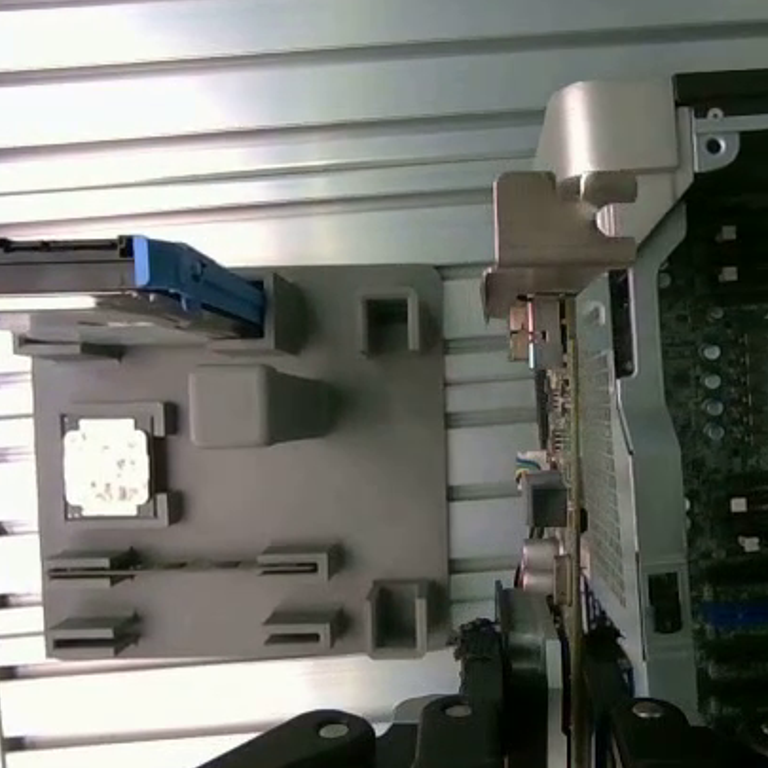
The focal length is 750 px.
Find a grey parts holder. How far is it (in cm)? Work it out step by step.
Position in the image: (329, 435)
Edges: (38, 462), (444, 462)
Size in pixels = 444 - 38 = 406 px
Actual size ≈ 21.5 cm
Distance = focal length × actual size / size in pixels = 750 × 21.5 / 406 = 39.7 cm
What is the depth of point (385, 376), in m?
0.40
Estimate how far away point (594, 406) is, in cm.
30.3
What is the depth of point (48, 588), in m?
0.40
